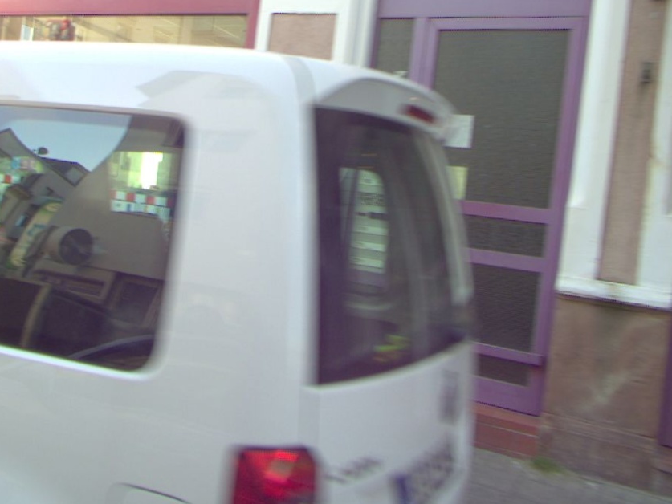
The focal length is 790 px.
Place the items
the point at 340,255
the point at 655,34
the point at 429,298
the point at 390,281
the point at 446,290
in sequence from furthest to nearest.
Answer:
the point at 655,34
the point at 429,298
the point at 446,290
the point at 390,281
the point at 340,255

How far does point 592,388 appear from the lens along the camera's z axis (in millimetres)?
5086

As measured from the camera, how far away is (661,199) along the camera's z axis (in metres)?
4.95

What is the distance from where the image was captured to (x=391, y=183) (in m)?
1.91

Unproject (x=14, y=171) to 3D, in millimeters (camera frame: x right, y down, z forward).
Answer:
(-765, -183, 1781)

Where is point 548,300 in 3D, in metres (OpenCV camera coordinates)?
(1.30, 0.28, 5.35)

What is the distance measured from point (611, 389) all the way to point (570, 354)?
278 mm

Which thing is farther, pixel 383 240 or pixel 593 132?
pixel 593 132

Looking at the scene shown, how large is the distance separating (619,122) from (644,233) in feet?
2.11

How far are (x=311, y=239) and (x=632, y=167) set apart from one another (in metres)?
3.90

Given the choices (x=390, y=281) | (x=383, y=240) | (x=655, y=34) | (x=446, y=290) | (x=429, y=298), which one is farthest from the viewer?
(x=655, y=34)

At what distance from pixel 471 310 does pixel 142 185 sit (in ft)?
3.55

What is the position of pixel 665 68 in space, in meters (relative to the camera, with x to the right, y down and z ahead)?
(1.86, -1.04, 4.94)

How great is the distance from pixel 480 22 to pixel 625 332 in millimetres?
2095

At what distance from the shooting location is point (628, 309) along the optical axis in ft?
16.4

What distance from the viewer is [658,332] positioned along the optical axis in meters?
4.96

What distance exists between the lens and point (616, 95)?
5057 mm

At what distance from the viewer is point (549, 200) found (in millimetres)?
5363

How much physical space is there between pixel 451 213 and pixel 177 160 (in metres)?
1.00

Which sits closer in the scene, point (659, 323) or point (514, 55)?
point (659, 323)

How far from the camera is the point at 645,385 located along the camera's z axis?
5.00m

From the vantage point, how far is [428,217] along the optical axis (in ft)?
6.84

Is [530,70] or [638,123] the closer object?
[638,123]
